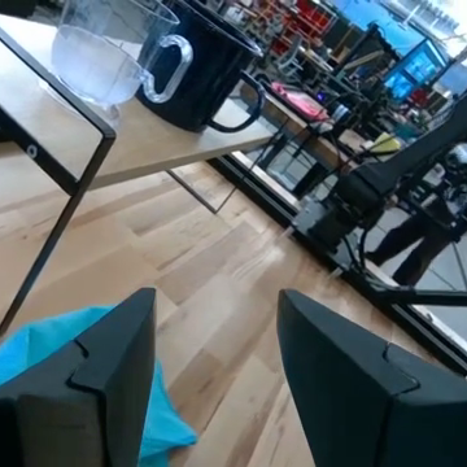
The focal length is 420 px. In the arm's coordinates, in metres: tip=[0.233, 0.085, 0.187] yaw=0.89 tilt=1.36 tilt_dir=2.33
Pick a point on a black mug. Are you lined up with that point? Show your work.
Black mug: at (203, 65)
Spot straight below the gripper: below the image
Offset right in the image: about 0.004 m
Offset up in the image: about 0.298 m
Image right, in the arm's axes = (cos(yaw), sin(yaw)) = (cos(0.89), sin(0.89)) = (0.629, 0.777)
Image up, in the arm's axes = (-sin(yaw), cos(yaw)) = (-0.777, 0.629)
Move = offset right * image right + offset up * image up = 0.004 * (0.629, 0.777) + 0.298 * (-0.777, 0.629) = (-0.229, 0.191) m
Goal = tip + move = (0.233, 0.085) + (-0.229, 0.191) = (0.004, 0.276) m
Distance to move = sqrt((-0.229)^2 + 0.191^2) = 0.298 m
Lined up (within 0.02 m)? 0.298 >= 0.02, so no
